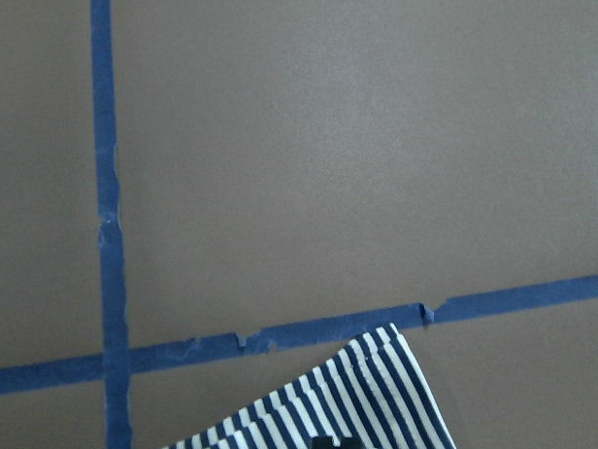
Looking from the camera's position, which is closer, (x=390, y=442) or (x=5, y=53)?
(x=390, y=442)

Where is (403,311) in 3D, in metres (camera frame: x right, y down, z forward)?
(0.044, 0.037, 0.191)

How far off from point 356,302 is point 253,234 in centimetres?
5.3

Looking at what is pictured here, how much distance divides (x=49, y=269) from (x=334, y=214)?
12.3cm

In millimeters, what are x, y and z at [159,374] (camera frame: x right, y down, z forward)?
(-55, 59, 177)

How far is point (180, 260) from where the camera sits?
0.630 ft

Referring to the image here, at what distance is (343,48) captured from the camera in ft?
0.76

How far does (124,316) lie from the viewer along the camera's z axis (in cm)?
18.3

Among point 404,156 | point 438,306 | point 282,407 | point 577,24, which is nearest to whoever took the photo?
point 282,407

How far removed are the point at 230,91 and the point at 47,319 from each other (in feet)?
0.42

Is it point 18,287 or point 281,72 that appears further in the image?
point 281,72

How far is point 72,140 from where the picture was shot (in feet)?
0.68

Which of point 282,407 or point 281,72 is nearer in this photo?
point 282,407

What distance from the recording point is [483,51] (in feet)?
0.78

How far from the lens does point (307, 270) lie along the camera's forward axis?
194 millimetres

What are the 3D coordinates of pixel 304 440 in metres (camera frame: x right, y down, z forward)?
(0.002, 0.081, 0.168)

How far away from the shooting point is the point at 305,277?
0.19 metres

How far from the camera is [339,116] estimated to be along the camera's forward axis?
21.9 cm

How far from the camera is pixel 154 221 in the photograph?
0.646ft

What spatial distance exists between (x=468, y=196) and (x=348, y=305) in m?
0.08

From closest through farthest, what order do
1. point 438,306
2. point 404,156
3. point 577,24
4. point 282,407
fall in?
point 282,407, point 438,306, point 404,156, point 577,24

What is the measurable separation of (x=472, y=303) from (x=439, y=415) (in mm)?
48

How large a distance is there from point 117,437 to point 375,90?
7.48 inches
